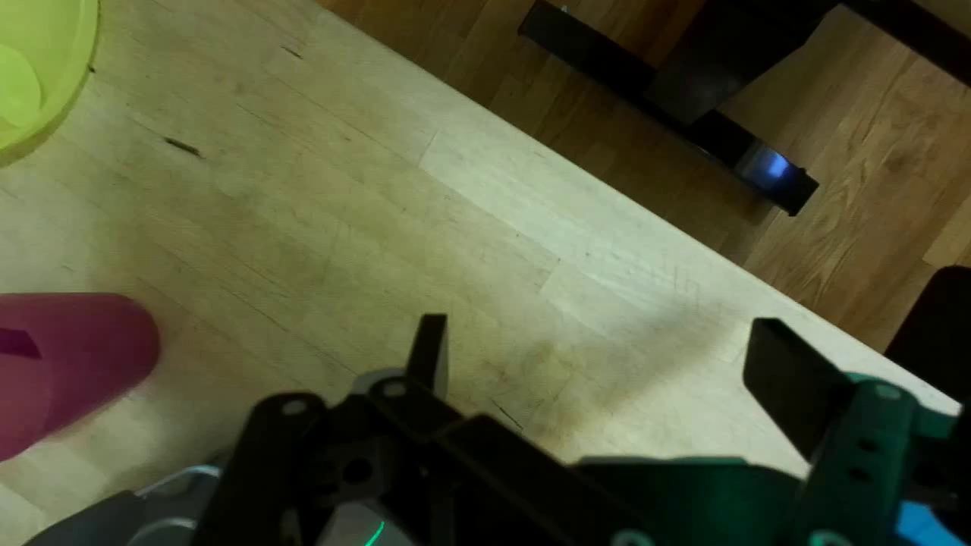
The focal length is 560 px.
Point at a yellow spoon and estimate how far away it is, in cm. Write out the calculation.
Location: (18, 78)
Opposite edges: (20, 54), (20, 127)
Size in the image = 127 - 54 = 73 px
True size: about 4.0 cm
Distance = focal length * true size / size in the image = 560 * 4.0 / 73 = 30.7 cm
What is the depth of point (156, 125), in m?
0.311
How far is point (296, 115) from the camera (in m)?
0.301
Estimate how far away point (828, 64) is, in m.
1.106
